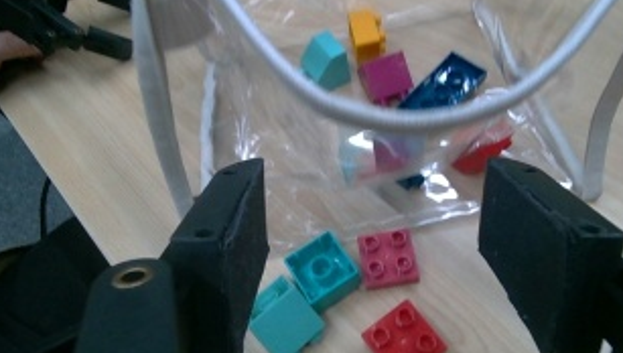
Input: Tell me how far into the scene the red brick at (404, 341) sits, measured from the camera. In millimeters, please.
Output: approx. 223 mm
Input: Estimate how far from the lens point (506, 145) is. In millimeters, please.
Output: approx. 264 mm
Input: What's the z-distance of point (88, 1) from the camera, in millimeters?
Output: approx. 486 mm
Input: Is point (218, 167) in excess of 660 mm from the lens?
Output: no
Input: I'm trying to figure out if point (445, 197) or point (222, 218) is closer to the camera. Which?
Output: point (222, 218)
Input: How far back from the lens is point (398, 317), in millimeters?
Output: approx. 226 mm
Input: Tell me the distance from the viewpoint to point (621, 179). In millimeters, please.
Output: approx. 263 mm
